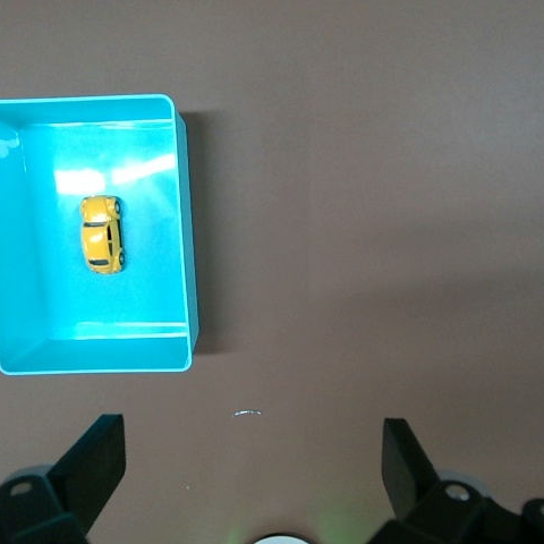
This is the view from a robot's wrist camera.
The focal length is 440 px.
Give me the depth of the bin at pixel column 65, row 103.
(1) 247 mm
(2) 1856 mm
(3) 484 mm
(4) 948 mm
3
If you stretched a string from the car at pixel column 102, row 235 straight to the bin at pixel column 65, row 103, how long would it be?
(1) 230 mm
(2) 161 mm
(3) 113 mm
2
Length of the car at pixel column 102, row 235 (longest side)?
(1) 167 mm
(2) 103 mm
2
